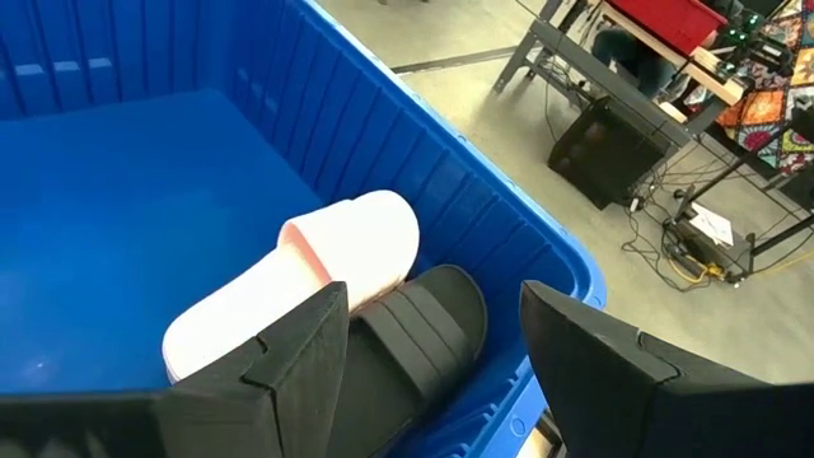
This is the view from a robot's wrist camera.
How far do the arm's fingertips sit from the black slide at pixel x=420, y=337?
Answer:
0.235 m
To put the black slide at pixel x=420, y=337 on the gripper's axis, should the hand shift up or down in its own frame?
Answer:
down
